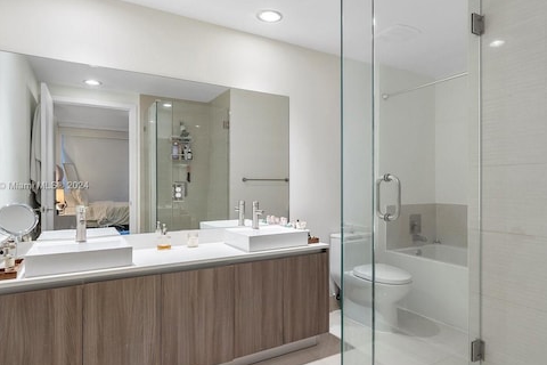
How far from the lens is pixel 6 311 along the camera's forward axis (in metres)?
1.80

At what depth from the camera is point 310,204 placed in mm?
3353

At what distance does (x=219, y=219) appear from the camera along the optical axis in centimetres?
288

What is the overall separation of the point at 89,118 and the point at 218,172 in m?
0.95

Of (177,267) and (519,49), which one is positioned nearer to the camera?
(519,49)

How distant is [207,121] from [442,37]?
6.05 ft

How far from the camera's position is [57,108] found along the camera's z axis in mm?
2419

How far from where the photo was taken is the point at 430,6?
153 cm

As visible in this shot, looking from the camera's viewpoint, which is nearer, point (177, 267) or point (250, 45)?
point (177, 267)

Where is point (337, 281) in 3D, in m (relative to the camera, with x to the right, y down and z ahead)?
(0.63, 0.95, 3.34)

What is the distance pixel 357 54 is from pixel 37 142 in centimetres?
202

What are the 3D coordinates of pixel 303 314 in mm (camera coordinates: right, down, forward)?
(232, 979, 2610)

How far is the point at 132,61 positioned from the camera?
260 centimetres

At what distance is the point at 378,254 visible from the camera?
1428 mm

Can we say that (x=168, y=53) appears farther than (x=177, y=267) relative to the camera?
Yes

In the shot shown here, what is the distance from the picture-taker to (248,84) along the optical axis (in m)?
3.04

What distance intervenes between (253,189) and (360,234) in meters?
1.70

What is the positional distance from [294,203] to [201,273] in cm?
124

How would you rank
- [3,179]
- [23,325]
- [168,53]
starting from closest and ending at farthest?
[23,325]
[3,179]
[168,53]

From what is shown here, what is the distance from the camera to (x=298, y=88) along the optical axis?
3.30 metres

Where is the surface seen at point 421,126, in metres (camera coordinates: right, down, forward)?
(0.67, -0.26, 1.56)

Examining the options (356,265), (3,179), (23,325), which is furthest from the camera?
(3,179)

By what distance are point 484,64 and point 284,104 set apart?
71.8 inches
